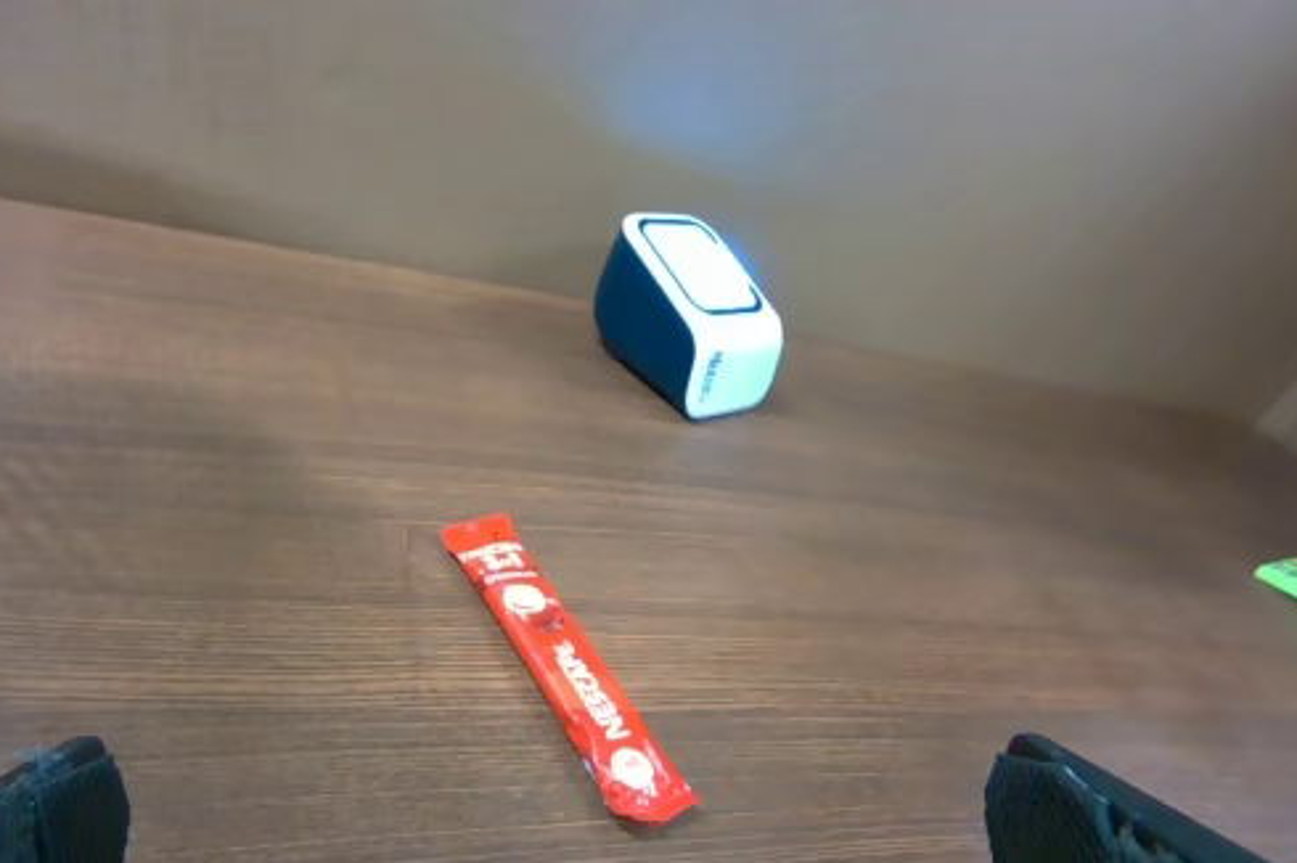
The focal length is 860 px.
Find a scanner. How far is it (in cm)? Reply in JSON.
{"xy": [689, 316], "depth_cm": 51.5}
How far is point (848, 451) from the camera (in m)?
0.575
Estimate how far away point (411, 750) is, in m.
0.287
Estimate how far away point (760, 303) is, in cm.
55.8
